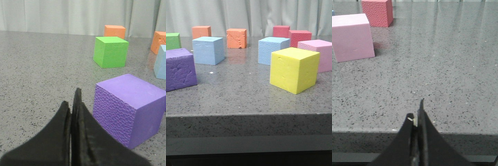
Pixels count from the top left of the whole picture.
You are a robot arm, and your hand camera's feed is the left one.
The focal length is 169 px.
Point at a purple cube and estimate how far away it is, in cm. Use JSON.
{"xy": [130, 108], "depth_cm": 16.8}
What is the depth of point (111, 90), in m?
0.19
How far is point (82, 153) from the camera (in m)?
0.07
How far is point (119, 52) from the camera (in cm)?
39.7
